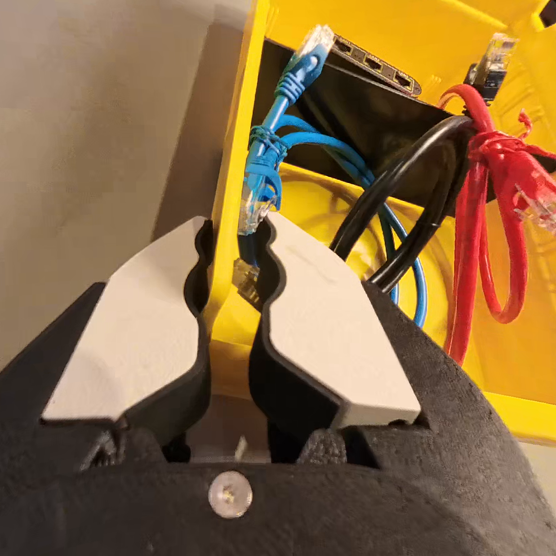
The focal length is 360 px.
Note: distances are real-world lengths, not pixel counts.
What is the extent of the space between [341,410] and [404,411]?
0.011 meters

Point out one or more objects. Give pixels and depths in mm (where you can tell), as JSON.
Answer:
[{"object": "black cord", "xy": [383, 183]}, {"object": "black switch", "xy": [381, 102], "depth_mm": 193}, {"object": "red ethernet cord", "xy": [484, 186]}, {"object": "coiled blue ethernet cord", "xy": [273, 139]}]

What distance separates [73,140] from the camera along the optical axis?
187 mm

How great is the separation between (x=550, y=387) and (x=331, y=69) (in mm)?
200

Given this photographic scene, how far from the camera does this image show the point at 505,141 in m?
0.157

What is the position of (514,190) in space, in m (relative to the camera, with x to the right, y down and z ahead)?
(0.092, -0.036, 0.152)

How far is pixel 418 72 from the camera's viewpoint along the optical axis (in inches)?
11.57

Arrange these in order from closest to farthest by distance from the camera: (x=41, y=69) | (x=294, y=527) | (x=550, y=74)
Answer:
1. (x=294, y=527)
2. (x=41, y=69)
3. (x=550, y=74)

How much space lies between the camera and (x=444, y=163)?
178 mm

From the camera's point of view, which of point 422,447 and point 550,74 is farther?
point 550,74

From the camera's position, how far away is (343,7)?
252 millimetres

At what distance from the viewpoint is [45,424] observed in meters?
0.061

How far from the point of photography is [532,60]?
0.258m

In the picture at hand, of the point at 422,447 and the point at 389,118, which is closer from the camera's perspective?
the point at 422,447

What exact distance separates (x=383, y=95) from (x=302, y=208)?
75 mm

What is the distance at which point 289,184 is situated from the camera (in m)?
0.226

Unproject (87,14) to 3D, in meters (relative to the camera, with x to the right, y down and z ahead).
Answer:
(-0.132, -0.183, 0.221)

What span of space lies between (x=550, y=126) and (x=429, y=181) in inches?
3.32
